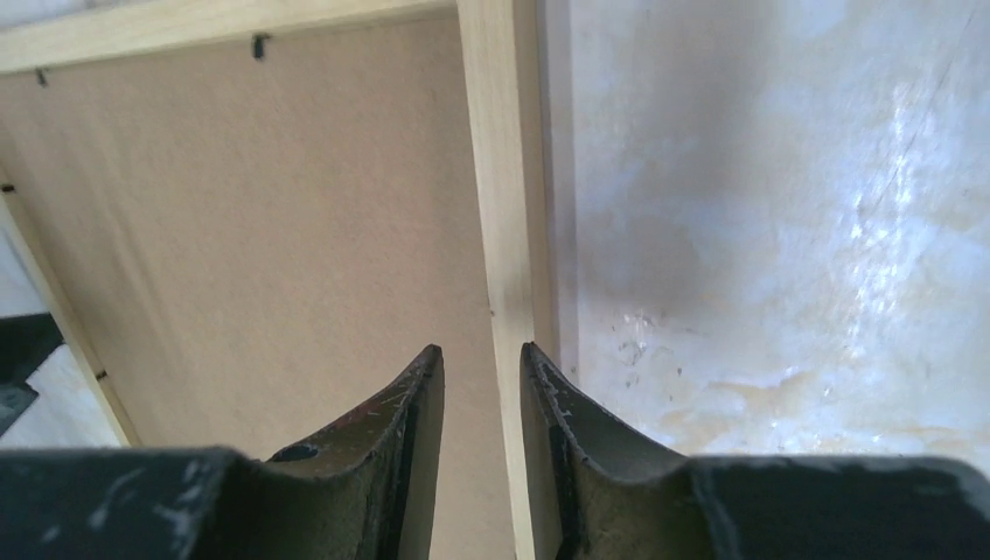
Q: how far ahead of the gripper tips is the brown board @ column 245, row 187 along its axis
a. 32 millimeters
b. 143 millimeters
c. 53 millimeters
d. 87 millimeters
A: d
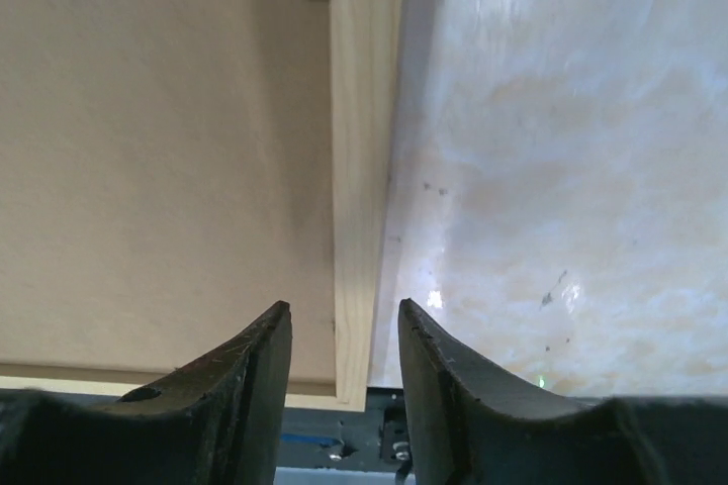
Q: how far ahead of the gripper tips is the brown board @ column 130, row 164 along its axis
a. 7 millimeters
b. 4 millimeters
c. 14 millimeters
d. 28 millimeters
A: d
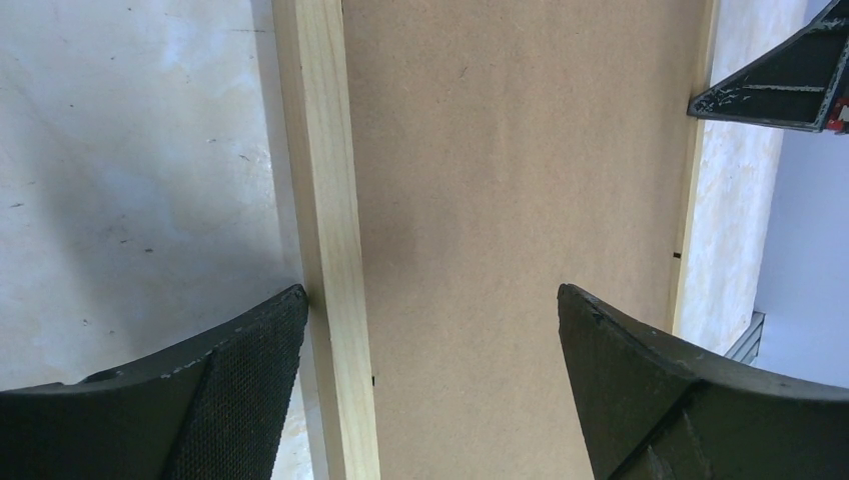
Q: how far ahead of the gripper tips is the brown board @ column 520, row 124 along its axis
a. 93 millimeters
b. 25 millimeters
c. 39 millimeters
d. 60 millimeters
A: a
